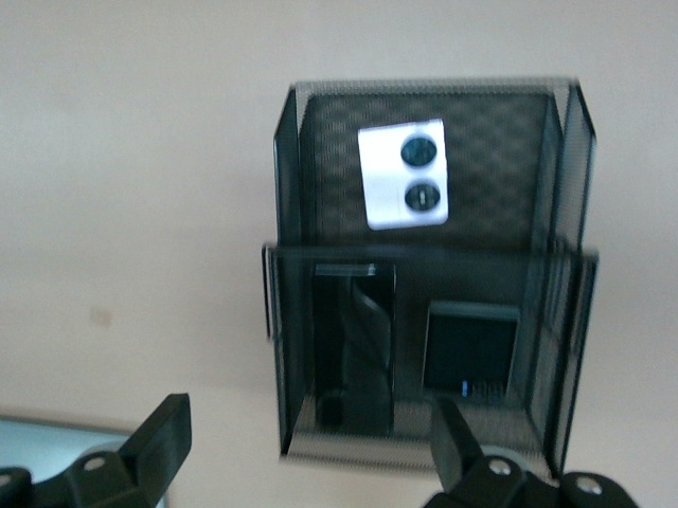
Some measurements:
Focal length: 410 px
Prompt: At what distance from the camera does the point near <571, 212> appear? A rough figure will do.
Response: 332 mm.

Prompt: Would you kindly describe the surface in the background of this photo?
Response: The background is a plain, pale, off-white surface.

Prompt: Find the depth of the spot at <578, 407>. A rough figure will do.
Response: 487 mm.

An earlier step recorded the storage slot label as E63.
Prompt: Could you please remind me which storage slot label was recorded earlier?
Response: The storage slot label recorded earlier was E63.

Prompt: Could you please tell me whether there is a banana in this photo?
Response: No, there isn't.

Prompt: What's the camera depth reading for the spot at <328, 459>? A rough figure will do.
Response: 371 mm.

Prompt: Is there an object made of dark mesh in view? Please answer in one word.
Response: Yes

